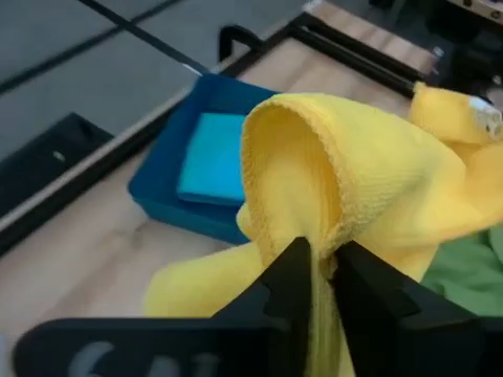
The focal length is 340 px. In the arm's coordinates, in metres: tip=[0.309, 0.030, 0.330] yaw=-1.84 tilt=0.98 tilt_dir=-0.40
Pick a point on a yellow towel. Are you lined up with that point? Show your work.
Yellow towel: at (363, 176)
Going straight down, the gripper lands at: (319, 251)
Offset right in the image ≈ 0.007 m
Offset up in the image ≈ 0.011 m
Image right, in the arm's axes = (cos(yaw), sin(yaw)) = (cos(-1.84), sin(-1.84)) = (-0.266, -0.964)
Image up, in the arm's axes = (-sin(yaw), cos(yaw)) = (0.964, -0.266)
Move = offset right × image right + offset up × image up = 0.007 × (-0.266, -0.964) + 0.011 × (0.964, -0.266) = (0.009, -0.010) m
Target = tip + move = (0.309, 0.030) + (0.009, -0.010) = (0.318, 0.020) m
Distance to move = √(0.009² + (-0.010)²) = 0.013 m
Lined up (within 0.02 m)? 0.013 < 0.02, so yes
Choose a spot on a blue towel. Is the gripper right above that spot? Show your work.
Blue towel: at (209, 182)
Going straight down, the gripper lands at: (319, 251)
Offset right in the image ≈ -0.071 m
Offset up in the image ≈ 0.242 m
Image right, in the arm's axes = (cos(yaw), sin(yaw)) = (cos(-1.84), sin(-1.84)) = (-0.266, -0.964)
Image up, in the arm's axes = (-sin(yaw), cos(yaw)) = (0.964, -0.266)
Move = offset right × image right + offset up × image up = -0.071 × (-0.266, -0.964) + 0.242 × (0.964, -0.266) = (0.252, 0.004) m
Target = tip + move = (0.309, 0.030) + (0.252, 0.004) = (0.561, 0.034) m
Distance to move = √(0.252² + 0.004²) = 0.252 m
Lined up (within 0.02 m)? 0.252 ≥ 0.02, so no
